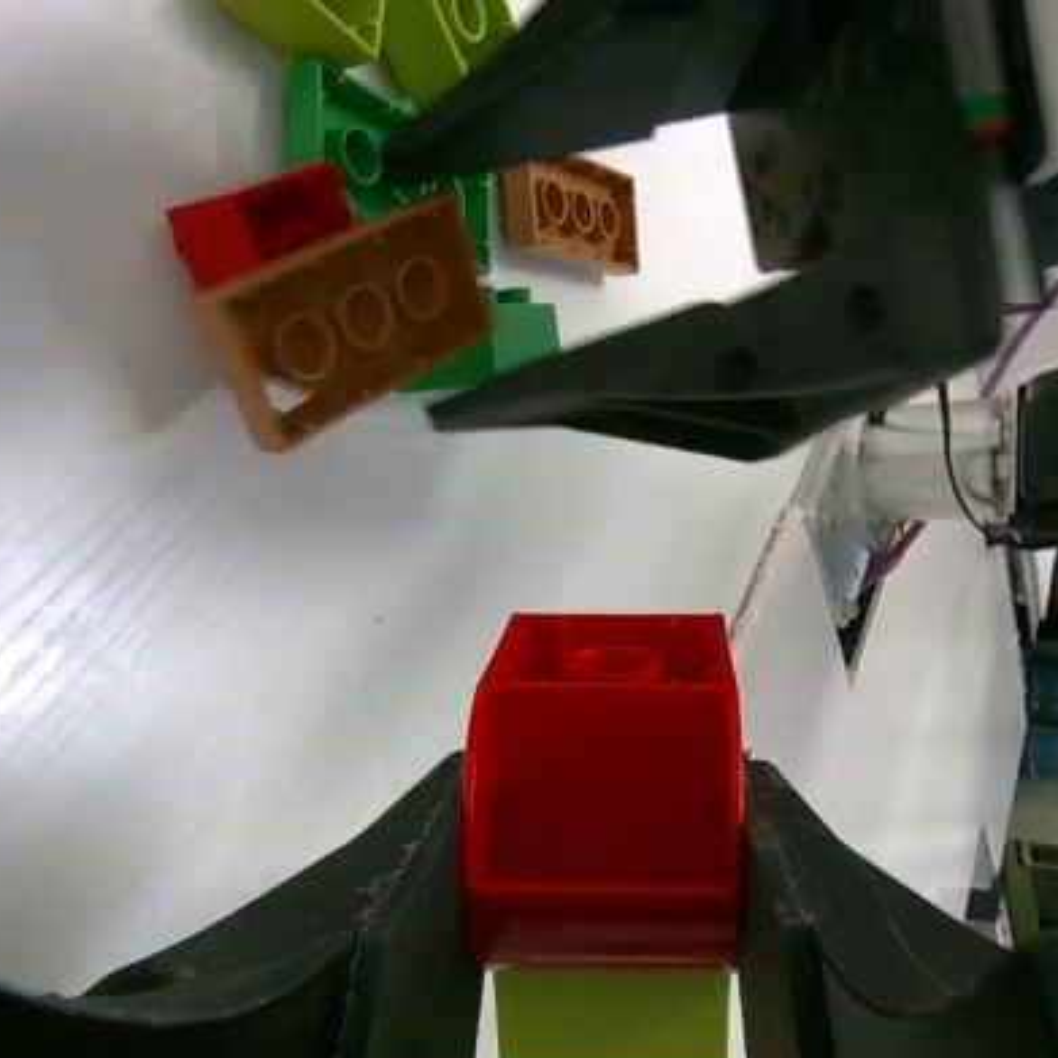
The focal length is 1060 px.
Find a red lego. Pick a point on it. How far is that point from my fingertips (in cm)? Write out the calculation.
Where the fingertips would meet: at (611, 783), depth ~ 14.9 cm
Red lego: at (604, 764), depth ~ 12.7 cm
Forward = object depth - fingertip depth = 12.7 - 14.9 = -2.2 cm
Right of the fingertips ~ 0.0 cm
Down from the fingertips ~ -0.5 cm
Distance = sqrt(forward**2 + right**2 + down**2) = sqrt((-2.2)**2 + 0.0**2 + (-0.5)**2) = 2.3 cm
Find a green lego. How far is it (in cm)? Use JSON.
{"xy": [339, 120], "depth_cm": 24.7}
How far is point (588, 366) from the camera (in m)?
0.205
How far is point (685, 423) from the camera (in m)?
0.238
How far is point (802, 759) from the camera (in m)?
0.535
